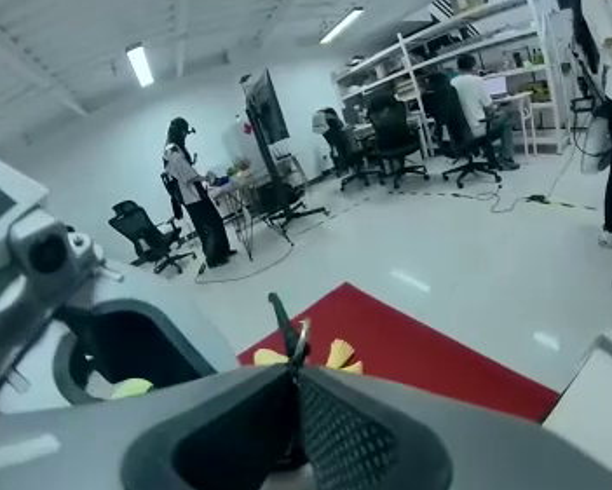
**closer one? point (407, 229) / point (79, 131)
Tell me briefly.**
Point (407, 229), I think.

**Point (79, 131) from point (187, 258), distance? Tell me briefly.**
About 2.80 m.

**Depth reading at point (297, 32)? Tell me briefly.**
Its depth is about 3.93 m.

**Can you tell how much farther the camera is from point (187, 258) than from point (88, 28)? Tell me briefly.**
Point (187, 258) sits 1.81 m further back.

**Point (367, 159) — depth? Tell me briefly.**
I'd estimate 3.85 m.

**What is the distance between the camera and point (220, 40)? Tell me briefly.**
Estimated at 3.46 m.

